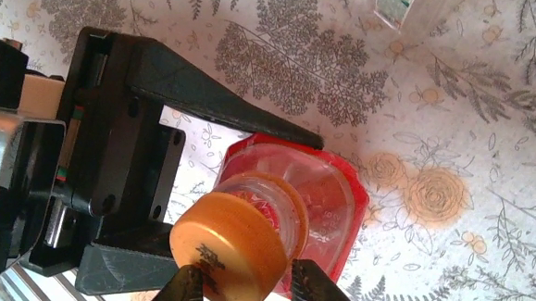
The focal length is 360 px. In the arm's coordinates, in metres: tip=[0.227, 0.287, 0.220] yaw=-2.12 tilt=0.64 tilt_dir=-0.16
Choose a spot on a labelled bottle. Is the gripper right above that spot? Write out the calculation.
Labelled bottle: at (286, 201)
Spot straight below the gripper: (248, 278)
Error right in the image ≈ 0.009 m
Error up in the image ≈ 0.020 m
Image right, in the arm's axes = (cos(yaw), sin(yaw)) = (cos(-2.12), sin(-2.12)) = (-0.522, -0.853)
Image up, in the arm's axes = (-sin(yaw), cos(yaw)) = (0.853, -0.522)
Move = error right · image right + error up · image up = 0.009 · (-0.522, -0.853) + 0.020 · (0.853, -0.522) = (0.012, -0.018) m
New position = tip + move = (0.227, 0.287) + (0.012, -0.018) = (0.239, 0.269) m
Distance to move = √(0.012² + (-0.018)²) = 0.022 m
Lined up (within 0.02 m)? 0.022 ≥ 0.02, so no
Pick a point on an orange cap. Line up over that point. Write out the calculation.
Orange cap: at (222, 235)
Spot straight below the gripper: (248, 278)
Error right in the image ≈ -0.002 m
Error up in the image ≈ 0.013 m
Image right, in the arm's axes = (cos(yaw), sin(yaw)) = (cos(-2.12), sin(-2.12)) = (-0.522, -0.853)
Image up, in the arm's axes = (-sin(yaw), cos(yaw)) = (0.853, -0.522)
Move = error right · image right + error up · image up = -0.002 · (-0.522, -0.853) + 0.013 · (0.853, -0.522) = (0.012, -0.005) m
New position = tip + move = (0.227, 0.287) + (0.012, -0.005) = (0.239, 0.282) m
Distance to move = √(0.012² + (-0.005)²) = 0.013 m
Already lined up (within 0.02 m)? 0.013 < 0.02, so yes
